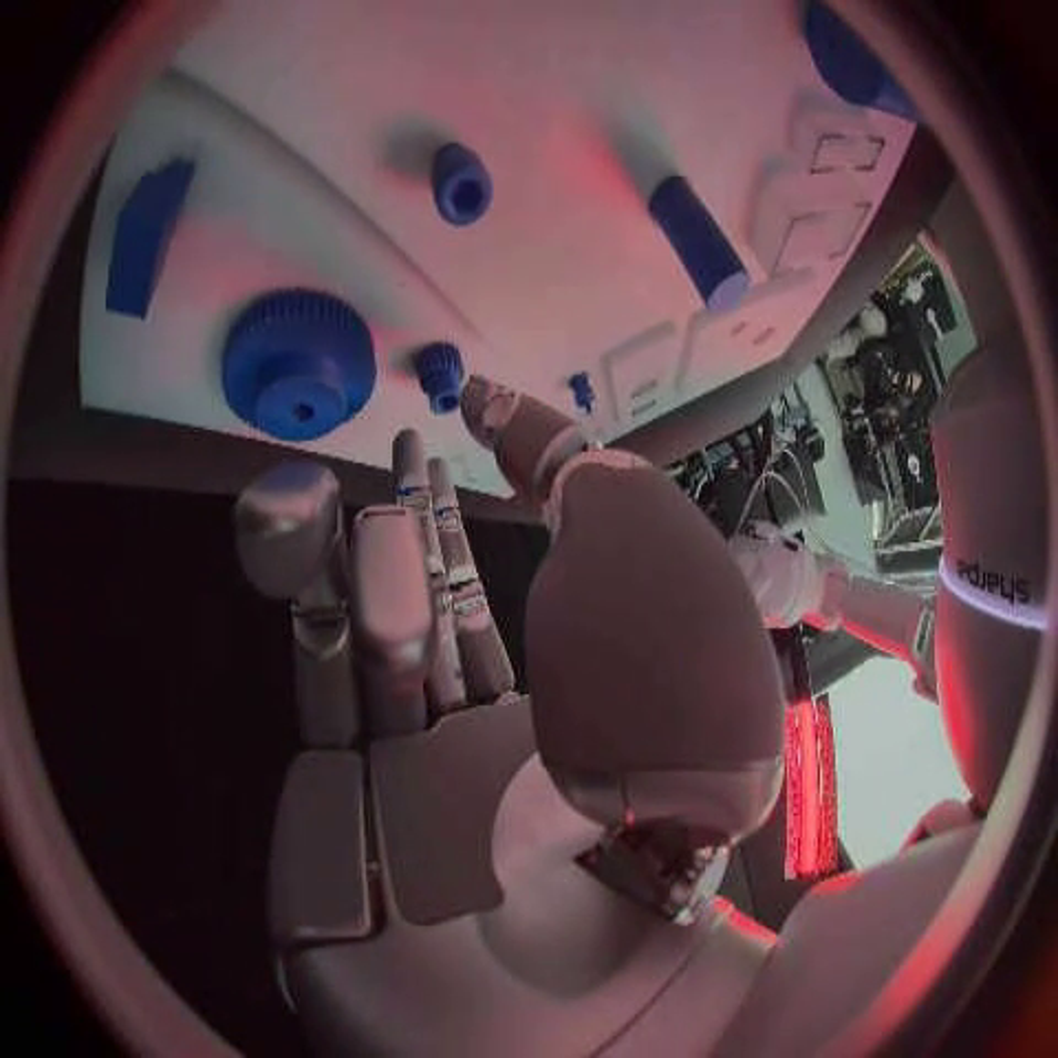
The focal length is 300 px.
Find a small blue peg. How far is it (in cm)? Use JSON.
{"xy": [441, 375], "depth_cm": 12.4}
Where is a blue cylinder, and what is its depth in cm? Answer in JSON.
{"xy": [697, 236], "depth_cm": 6.6}
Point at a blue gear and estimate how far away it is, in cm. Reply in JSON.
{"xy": [298, 362], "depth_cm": 7.6}
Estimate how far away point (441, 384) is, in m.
0.125
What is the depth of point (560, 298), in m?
0.122
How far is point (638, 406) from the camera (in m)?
0.255
